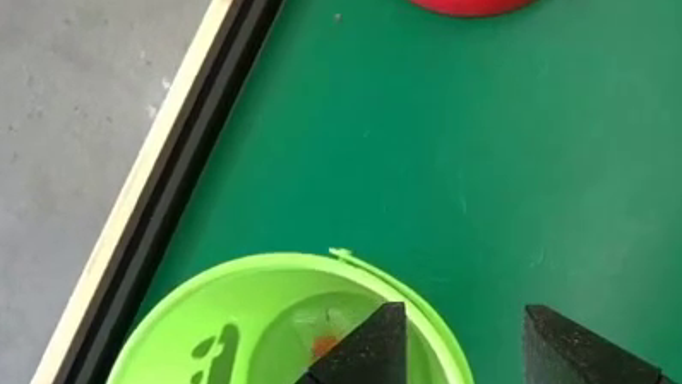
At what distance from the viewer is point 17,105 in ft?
4.425

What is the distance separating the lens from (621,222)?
0.996 ft

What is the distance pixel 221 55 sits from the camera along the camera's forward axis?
0.349 m

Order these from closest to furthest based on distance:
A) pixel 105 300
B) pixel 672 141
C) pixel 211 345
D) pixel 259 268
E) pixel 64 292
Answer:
pixel 259 268, pixel 211 345, pixel 672 141, pixel 105 300, pixel 64 292

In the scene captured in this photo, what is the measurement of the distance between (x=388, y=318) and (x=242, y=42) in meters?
0.281

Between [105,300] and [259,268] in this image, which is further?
[105,300]

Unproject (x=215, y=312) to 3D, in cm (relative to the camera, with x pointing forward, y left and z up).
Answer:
(26.9, 5.8, -5.7)

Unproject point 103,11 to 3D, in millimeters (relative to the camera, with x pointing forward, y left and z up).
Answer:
(1335, 517, 397)

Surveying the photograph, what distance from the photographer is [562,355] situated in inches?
3.06

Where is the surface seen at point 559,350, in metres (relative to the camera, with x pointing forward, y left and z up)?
(0.080, -0.033, -0.024)

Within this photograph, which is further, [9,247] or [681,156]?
[9,247]

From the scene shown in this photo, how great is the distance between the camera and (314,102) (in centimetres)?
34.8

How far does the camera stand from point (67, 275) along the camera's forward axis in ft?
4.144

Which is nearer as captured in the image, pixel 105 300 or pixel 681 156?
pixel 681 156

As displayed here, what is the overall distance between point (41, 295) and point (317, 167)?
114.3cm

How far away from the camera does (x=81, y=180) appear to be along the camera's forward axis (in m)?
1.289

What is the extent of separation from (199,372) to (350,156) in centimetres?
14.6

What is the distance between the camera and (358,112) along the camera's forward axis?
0.342 m

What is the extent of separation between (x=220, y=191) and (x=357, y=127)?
9.2cm

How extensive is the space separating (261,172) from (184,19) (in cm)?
104.6

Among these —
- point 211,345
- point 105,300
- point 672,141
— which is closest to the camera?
point 211,345

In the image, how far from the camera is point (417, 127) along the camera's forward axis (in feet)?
1.095

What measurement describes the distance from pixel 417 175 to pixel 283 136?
85 mm
